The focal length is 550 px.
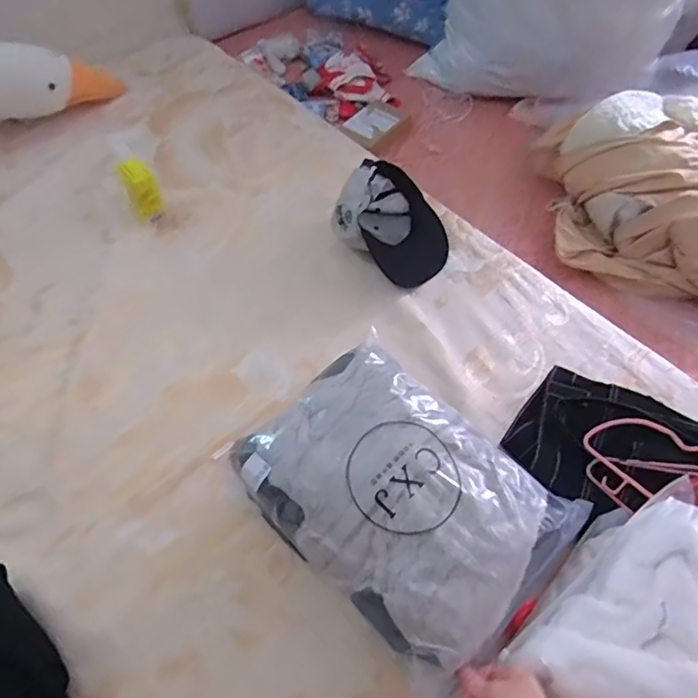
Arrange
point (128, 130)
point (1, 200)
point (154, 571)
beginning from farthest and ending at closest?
point (128, 130) > point (1, 200) > point (154, 571)

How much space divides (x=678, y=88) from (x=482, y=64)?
19.45 inches

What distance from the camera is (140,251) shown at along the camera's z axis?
999 millimetres

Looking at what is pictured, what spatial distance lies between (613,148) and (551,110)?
0.41 m

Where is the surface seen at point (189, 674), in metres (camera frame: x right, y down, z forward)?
(-0.191, 0.388, 0.647)

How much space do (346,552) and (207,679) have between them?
9.60 inches

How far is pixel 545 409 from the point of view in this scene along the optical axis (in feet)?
2.65

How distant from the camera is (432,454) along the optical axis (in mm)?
639

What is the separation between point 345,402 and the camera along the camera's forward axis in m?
0.67

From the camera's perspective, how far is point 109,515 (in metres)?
0.75

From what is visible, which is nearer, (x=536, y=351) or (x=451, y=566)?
(x=451, y=566)

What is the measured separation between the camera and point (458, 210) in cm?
125.4

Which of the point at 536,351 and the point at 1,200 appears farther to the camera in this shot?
the point at 1,200

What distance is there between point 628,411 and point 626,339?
21.3 cm

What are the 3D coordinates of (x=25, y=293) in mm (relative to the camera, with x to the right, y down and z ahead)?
(-580, -98, 987)

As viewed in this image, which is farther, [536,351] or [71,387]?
[536,351]

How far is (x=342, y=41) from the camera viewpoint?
5.441 feet

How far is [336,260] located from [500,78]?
82.1 centimetres

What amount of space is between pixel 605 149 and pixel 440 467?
0.89 meters

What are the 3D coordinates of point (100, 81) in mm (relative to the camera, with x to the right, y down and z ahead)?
(-548, -589, 1221)

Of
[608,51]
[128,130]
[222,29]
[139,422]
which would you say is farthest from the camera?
[222,29]

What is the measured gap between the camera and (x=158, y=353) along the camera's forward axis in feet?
2.85

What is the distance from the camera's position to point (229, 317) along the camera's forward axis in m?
0.91
